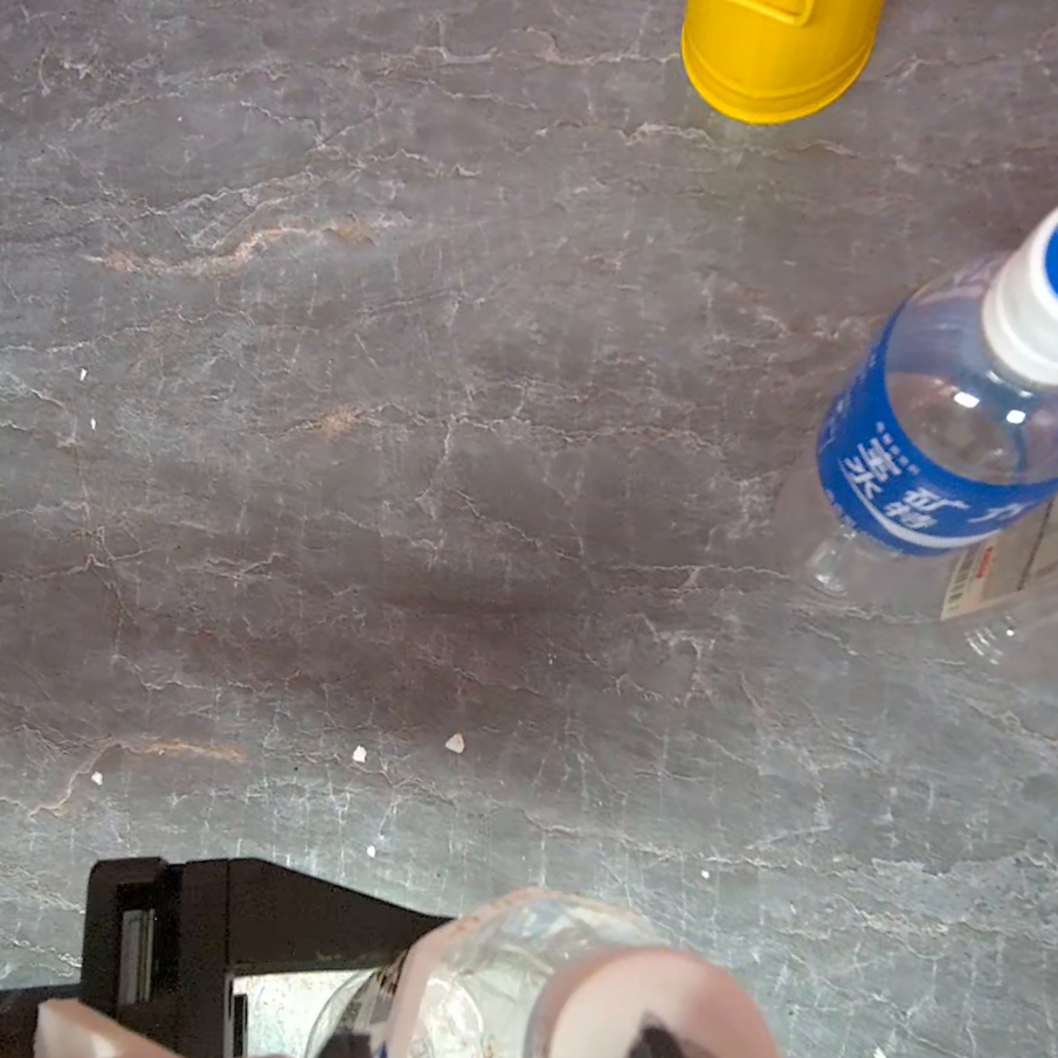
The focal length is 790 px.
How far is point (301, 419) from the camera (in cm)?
41.6
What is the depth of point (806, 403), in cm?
37.0
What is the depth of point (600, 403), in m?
0.388
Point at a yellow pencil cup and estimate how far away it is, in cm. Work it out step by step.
Position in the image: (786, 8)
Opposite edges: (683, 35), (875, 35)
Size in the image = 875 − 683 = 192 px
Real size ≈ 8.5 cm
Depth = focal length × real size ÷ size in the image = 790 × 8.5 ÷ 192 = 35.0 cm
